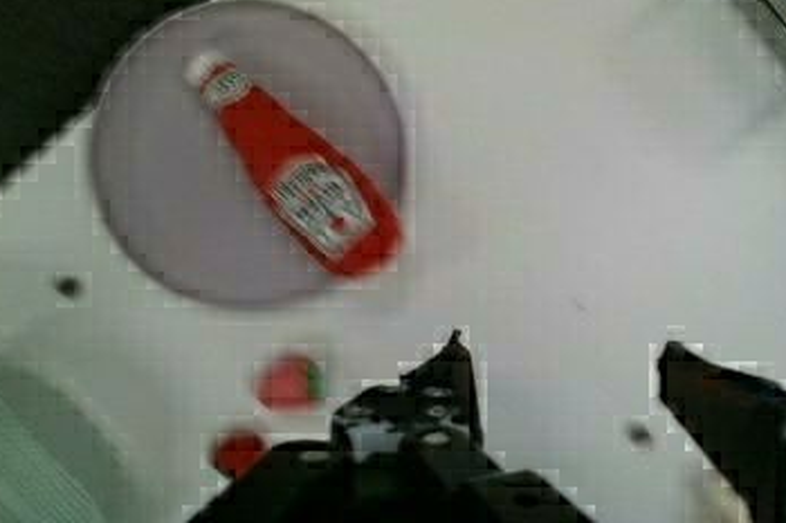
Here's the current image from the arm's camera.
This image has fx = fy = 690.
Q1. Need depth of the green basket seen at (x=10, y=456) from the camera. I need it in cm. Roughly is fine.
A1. 55cm.

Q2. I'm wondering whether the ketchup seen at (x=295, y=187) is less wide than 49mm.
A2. Nope.

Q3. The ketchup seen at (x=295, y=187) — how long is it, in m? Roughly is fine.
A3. Maybe 0.21m.

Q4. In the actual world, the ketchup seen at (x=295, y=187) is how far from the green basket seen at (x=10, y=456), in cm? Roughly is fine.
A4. Somewhere around 31cm.

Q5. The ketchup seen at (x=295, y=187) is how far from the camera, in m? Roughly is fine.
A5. It's about 0.52m away.

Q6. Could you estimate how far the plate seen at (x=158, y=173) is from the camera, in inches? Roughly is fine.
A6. The depth is 21in.

